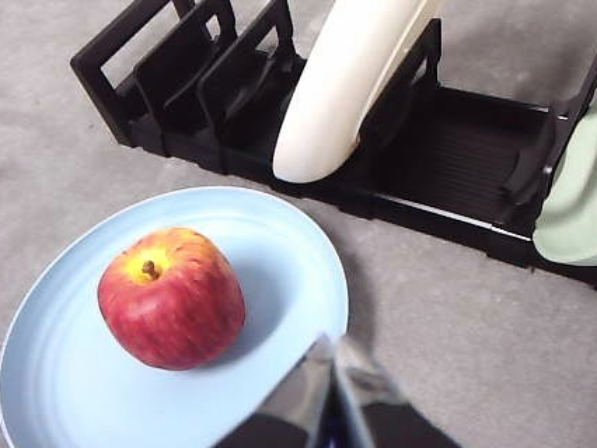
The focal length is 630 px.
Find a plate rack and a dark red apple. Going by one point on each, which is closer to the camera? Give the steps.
Plate rack: at (435, 167), depth ≈ 41.1 cm
Dark red apple: at (171, 298), depth ≈ 30.8 cm
Compare the depths: 30.8 < 41.1
Closer to the camera: dark red apple
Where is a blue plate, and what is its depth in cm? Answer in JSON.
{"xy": [72, 405], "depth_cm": 34.9}
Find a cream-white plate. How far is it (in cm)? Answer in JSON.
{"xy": [379, 25], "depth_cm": 26.8}
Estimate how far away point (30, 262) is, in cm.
42.9
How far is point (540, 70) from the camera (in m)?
0.456
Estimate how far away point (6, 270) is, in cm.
42.9
